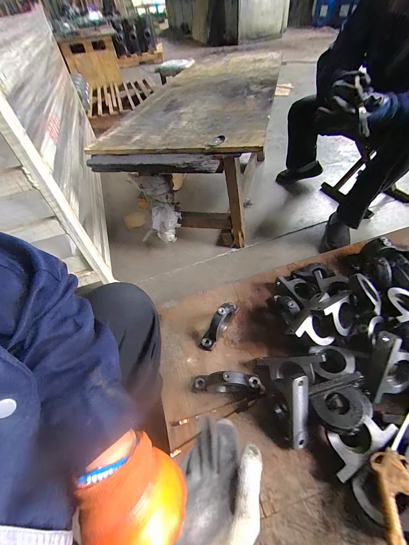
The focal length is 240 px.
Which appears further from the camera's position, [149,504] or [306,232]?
[306,232]

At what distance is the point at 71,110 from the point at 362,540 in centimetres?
213.2

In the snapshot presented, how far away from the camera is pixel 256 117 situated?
649mm

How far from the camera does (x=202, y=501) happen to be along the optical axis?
27.8 centimetres

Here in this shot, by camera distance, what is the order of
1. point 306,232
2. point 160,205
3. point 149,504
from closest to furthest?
point 149,504 < point 160,205 < point 306,232

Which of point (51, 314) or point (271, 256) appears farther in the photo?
point (271, 256)

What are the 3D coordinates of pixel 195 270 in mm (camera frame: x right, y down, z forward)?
(-37, -9, 995)

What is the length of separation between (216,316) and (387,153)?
67.1cm

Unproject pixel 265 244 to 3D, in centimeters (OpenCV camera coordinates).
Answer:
(26.2, -11.9, 103.6)

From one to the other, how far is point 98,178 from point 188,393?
0.978 m

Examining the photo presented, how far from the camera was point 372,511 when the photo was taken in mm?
407

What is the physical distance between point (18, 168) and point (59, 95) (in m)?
0.984

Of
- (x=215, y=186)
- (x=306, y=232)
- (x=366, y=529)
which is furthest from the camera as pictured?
(x=215, y=186)

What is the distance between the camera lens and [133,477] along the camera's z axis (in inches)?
8.07

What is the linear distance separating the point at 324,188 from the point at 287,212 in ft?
0.879

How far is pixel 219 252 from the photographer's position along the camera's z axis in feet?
3.371

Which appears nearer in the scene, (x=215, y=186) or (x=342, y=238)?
(x=342, y=238)

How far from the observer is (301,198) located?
1.215 meters

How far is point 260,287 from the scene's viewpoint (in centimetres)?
75.0

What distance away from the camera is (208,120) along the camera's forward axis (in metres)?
0.691

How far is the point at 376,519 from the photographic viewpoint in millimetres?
399

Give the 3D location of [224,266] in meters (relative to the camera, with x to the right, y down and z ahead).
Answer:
(0.083, -0.024, 0.997)

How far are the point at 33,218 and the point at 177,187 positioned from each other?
2.897 feet
